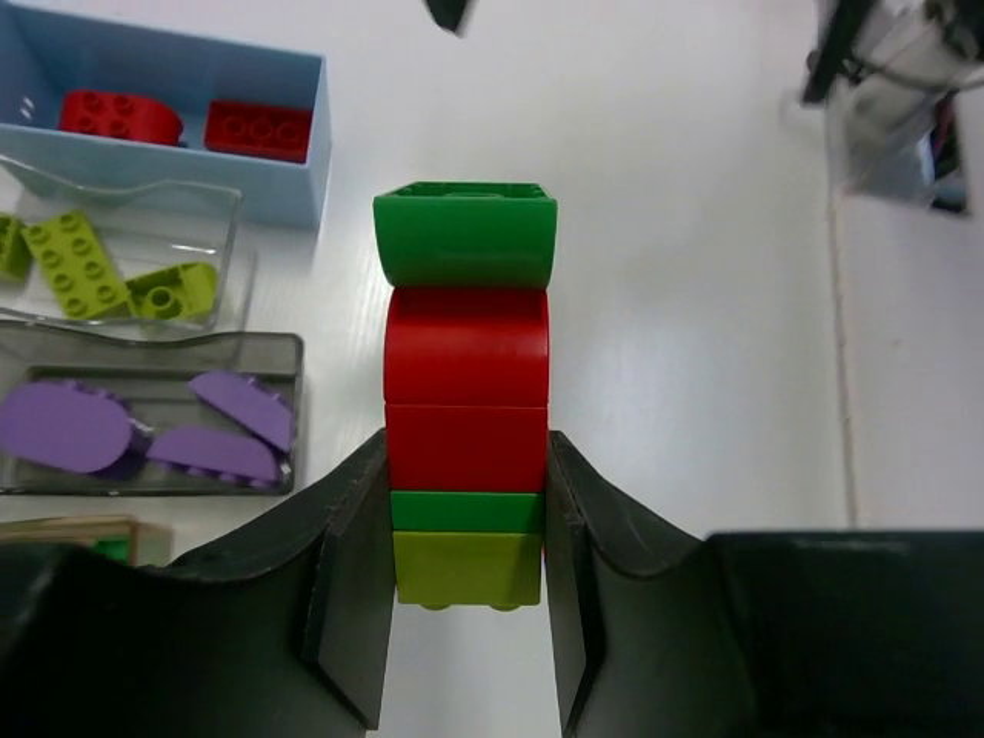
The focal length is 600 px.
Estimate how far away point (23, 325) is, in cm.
28.6
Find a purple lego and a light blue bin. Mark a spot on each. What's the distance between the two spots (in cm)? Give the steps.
Purple lego: at (237, 395), depth ≈ 31.7 cm
Light blue bin: at (53, 53), depth ≈ 33.8 cm
Gap across the image ≈ 22.4 cm
Depth gap = 33.8 - 31.7 = 2.1 cm
Total distance = sqrt(gap across the image^2 + depth gap^2) = sqrt(22.4^2 + 2.1^2) = 22.5 cm
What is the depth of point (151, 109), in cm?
34.2
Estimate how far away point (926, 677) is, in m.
0.03
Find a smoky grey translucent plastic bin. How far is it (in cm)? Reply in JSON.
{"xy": [148, 372], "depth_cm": 34.0}
